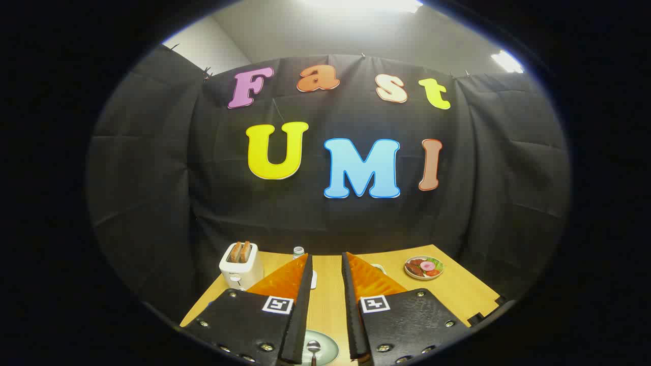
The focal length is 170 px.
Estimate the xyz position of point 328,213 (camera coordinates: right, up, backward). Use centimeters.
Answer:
(-0.5, -13.4, -80.4)

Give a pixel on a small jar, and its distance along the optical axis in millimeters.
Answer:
[298,251], 565 millimeters

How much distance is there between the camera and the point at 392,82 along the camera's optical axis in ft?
2.169

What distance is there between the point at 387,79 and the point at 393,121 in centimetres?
29.1

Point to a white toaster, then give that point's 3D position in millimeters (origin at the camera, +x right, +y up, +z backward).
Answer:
[240,268], at (-279, -286, -417)

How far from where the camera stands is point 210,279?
0.691 meters

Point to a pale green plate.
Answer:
(328,346)

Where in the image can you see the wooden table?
(457, 290)

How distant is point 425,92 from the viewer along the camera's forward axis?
2.223 feet

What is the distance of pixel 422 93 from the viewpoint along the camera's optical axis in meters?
0.681

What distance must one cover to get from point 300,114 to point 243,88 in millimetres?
373

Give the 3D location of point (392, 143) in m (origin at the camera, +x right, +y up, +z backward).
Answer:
(0.308, 0.262, -0.748)

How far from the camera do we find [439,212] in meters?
0.854

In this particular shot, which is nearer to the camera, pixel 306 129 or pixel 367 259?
pixel 306 129

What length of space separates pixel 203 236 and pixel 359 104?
120.1 cm

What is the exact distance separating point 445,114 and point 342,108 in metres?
0.631

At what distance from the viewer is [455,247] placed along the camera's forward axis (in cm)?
83.1

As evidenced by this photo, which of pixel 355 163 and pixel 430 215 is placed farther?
pixel 430 215

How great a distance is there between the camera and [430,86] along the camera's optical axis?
0.668m

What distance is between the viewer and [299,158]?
726mm

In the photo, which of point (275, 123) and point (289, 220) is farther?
point (289, 220)
